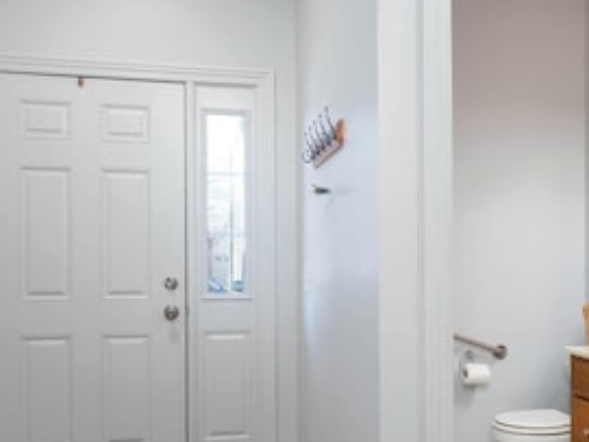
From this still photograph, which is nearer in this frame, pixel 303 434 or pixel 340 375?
pixel 340 375

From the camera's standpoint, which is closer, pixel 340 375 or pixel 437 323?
pixel 437 323

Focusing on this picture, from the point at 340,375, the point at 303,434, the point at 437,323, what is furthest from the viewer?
the point at 303,434

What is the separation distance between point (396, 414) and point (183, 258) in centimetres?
187

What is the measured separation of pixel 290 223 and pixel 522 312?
4.45 ft

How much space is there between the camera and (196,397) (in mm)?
3313

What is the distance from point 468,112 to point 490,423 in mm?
1689

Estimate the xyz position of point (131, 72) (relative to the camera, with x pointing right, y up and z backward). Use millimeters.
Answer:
(-781, 715, -3348)

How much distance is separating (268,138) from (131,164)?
2.25ft

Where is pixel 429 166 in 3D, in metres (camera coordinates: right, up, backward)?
(0.36, 0.14, -1.72)

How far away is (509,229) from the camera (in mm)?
3511

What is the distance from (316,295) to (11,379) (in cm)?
154

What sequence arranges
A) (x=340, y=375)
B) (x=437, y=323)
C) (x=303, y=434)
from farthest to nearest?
(x=303, y=434), (x=340, y=375), (x=437, y=323)

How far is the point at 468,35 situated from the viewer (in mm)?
3565

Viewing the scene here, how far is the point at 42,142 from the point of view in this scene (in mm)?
3300

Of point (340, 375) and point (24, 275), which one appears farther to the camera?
point (24, 275)

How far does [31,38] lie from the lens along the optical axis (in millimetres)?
3296

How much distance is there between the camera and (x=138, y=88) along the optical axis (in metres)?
3.37

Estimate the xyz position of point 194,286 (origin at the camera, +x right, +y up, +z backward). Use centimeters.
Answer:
(-49, -33, -335)

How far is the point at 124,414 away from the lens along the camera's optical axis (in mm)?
3278

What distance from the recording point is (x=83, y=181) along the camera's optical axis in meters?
3.31

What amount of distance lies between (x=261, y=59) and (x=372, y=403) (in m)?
2.15

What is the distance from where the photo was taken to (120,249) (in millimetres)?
3322
